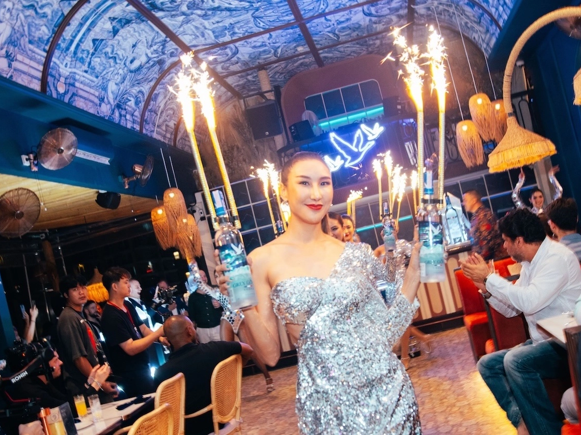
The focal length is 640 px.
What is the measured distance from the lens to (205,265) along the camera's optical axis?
38.8ft

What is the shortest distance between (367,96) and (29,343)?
7.98 m

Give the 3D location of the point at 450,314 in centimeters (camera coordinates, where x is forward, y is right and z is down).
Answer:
(839, 207, 126)

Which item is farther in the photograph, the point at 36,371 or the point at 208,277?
the point at 208,277

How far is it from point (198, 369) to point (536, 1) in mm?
4870

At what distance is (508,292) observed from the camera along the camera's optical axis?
3.51 m

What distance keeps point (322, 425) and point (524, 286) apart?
1987 millimetres

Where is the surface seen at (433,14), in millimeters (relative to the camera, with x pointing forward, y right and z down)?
(9774, 2158, -3073)

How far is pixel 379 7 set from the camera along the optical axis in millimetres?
8921

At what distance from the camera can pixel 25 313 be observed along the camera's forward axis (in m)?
6.94

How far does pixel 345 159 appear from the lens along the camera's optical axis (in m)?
10.8

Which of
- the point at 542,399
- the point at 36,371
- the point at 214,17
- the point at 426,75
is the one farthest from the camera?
the point at 426,75

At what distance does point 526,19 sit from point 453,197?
4021 millimetres

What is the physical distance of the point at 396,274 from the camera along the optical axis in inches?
88.0

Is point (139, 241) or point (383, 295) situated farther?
point (139, 241)

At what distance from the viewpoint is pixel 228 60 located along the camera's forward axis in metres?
9.68

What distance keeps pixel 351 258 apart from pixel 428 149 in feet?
30.5

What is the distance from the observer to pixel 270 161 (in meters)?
11.8

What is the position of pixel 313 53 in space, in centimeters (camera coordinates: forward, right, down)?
(1047, 37, -268)

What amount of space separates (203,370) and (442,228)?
271 cm

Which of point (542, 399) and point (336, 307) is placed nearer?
point (336, 307)

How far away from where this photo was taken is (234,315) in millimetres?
2092

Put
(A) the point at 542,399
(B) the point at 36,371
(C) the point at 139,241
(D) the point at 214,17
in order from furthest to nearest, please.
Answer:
1. (C) the point at 139,241
2. (D) the point at 214,17
3. (B) the point at 36,371
4. (A) the point at 542,399
